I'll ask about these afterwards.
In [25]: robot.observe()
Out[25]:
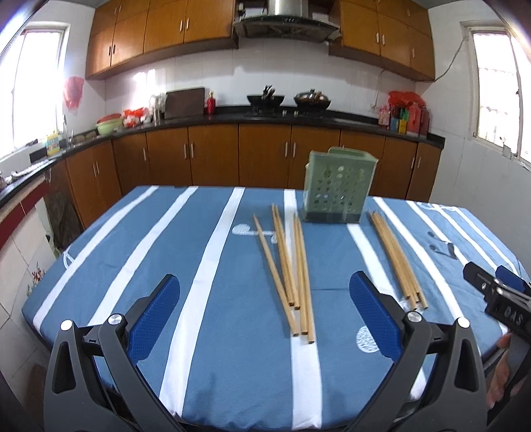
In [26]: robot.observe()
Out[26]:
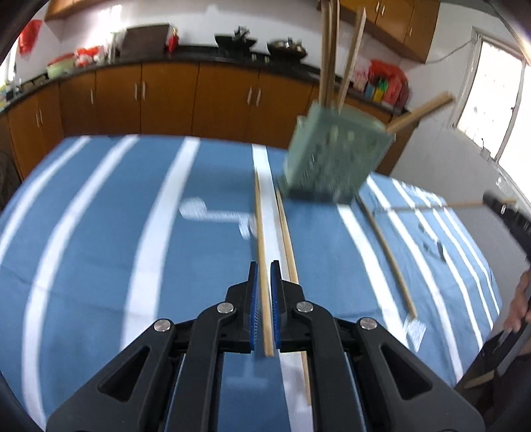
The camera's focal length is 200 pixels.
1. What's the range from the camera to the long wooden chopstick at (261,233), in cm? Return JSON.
{"answer_cm": 23.0}
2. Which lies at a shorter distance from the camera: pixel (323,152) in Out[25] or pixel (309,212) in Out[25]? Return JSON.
{"answer": "pixel (309,212) in Out[25]"}
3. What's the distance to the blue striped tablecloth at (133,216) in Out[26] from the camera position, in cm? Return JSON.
{"answer_cm": 20.1}
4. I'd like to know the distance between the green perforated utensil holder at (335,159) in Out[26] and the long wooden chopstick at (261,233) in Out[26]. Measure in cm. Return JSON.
{"answer_cm": 13.5}
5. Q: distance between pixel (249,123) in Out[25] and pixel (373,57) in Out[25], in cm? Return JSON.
{"answer_cm": 133.3}
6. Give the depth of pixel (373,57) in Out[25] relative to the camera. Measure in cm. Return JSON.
{"answer_cm": 122.3}
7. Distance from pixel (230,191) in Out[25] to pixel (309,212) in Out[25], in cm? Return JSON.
{"answer_cm": 22.2}
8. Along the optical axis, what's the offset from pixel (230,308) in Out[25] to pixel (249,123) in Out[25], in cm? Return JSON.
{"answer_cm": 109.8}
